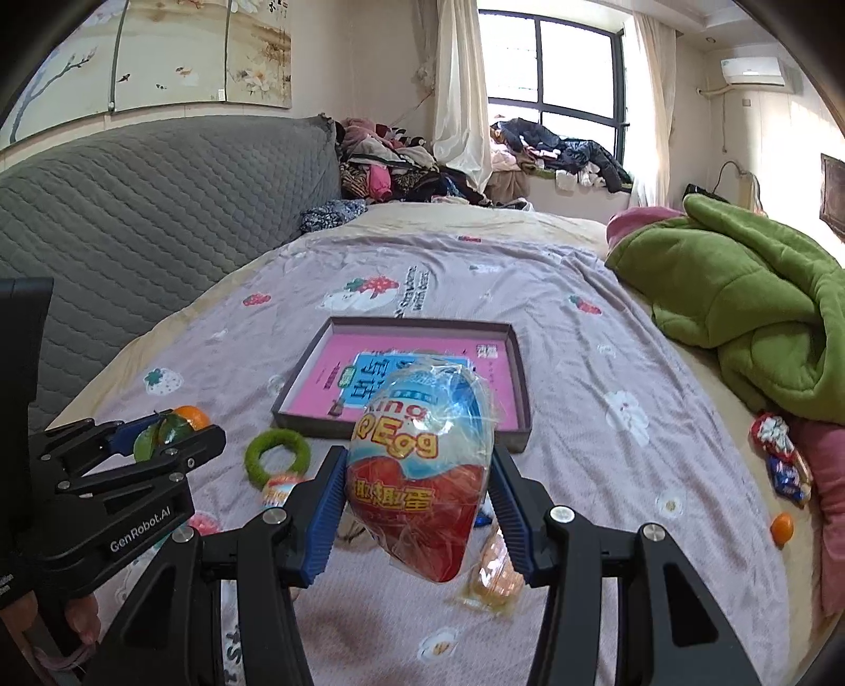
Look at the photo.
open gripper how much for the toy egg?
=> roughly 44mm
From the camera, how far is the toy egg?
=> 90mm or so.
